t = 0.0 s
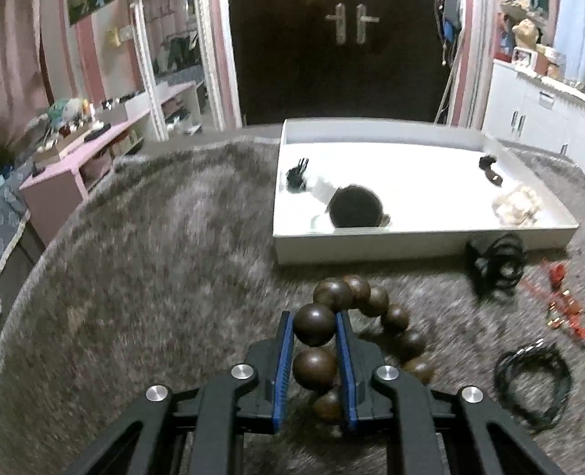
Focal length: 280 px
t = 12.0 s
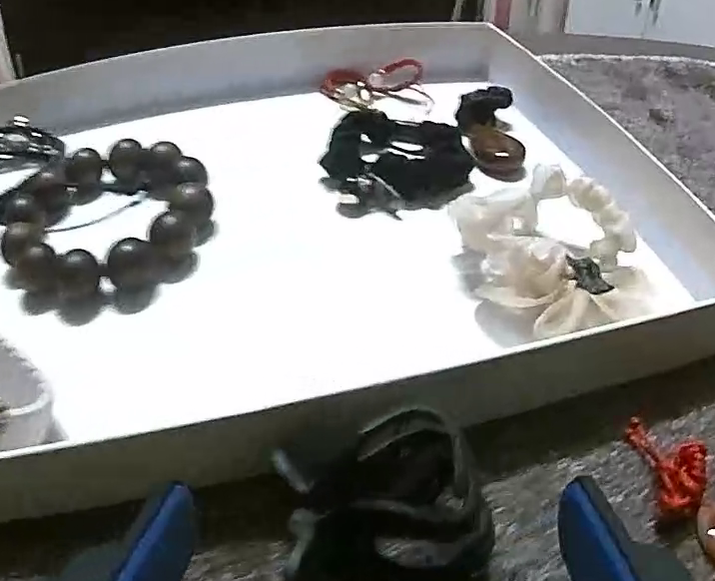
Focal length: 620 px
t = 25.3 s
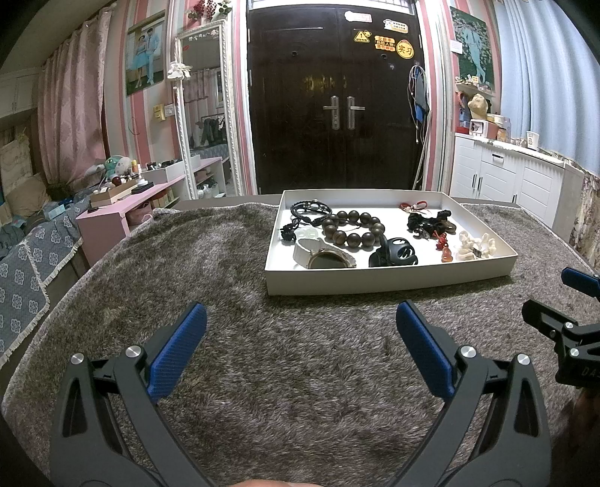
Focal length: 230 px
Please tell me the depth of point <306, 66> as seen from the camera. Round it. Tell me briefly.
About 142 cm from the camera.
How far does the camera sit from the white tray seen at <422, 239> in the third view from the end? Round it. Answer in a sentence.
The white tray seen at <422, 239> in the third view from the end sits about 20 cm away.
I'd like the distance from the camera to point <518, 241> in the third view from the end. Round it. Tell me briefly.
17 cm, roughly.
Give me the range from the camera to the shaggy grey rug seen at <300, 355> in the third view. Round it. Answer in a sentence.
I'd estimate 17 cm.
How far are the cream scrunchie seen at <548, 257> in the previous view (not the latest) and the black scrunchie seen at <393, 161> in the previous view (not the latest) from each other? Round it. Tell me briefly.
About 8 cm, straight-line.
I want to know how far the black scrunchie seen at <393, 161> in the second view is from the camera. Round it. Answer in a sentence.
Its depth is about 25 cm.
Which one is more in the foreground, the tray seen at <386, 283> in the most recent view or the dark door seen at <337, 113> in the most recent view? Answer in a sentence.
The tray is the nearer one.
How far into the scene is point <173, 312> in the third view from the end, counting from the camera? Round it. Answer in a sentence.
The depth is 19 cm.
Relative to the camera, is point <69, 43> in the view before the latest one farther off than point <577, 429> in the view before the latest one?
Yes.
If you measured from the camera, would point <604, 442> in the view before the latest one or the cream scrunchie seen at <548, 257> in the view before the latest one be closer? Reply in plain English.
Point <604, 442> in the view before the latest one, by the look of it.
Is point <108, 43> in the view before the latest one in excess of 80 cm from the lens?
Yes.
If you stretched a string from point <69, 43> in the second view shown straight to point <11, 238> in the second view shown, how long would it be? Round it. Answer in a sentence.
They're about 167 cm apart.
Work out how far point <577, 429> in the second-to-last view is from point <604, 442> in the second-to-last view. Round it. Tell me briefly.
Close to 1 cm.
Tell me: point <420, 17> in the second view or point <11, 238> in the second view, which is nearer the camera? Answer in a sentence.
Point <11, 238> in the second view is closer.
